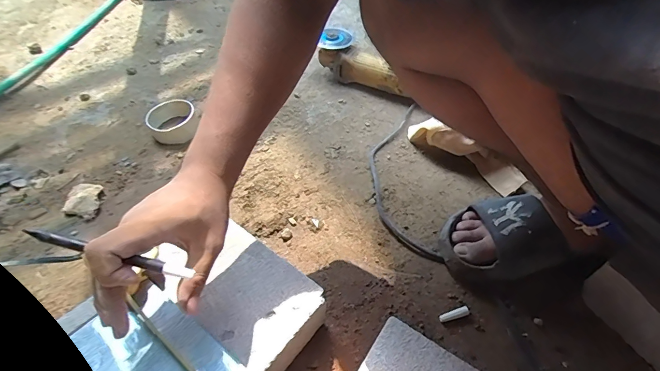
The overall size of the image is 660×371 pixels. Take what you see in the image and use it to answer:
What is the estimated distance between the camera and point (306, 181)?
2.143 feet

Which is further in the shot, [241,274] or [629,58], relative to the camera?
[241,274]

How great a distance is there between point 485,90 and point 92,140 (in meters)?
0.70

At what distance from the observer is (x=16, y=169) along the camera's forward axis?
65.1cm

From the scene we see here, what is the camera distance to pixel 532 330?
19.16 inches

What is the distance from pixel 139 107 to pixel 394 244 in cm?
59.7

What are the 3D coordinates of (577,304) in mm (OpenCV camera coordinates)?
(336, 161, 508)

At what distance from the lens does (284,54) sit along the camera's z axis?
1.251ft

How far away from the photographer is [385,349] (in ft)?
1.27

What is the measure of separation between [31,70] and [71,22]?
279mm

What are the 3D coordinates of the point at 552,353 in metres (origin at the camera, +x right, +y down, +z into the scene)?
(0.280, 0.211, 0.470)

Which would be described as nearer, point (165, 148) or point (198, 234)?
point (198, 234)

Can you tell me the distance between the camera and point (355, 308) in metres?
0.50

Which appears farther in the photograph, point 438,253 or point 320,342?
point 438,253

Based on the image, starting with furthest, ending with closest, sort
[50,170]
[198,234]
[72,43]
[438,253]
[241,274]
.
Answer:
[72,43] → [50,170] → [438,253] → [241,274] → [198,234]

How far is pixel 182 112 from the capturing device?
75.9 cm

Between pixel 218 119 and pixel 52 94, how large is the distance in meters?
0.69

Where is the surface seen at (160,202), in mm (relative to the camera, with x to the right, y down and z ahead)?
(-143, 15, 317)

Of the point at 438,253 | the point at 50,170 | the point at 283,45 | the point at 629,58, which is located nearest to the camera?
the point at 629,58

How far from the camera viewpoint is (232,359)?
364 mm

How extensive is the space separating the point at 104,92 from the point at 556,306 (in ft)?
3.09

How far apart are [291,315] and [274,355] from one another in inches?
1.78

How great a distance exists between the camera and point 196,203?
0.33 metres
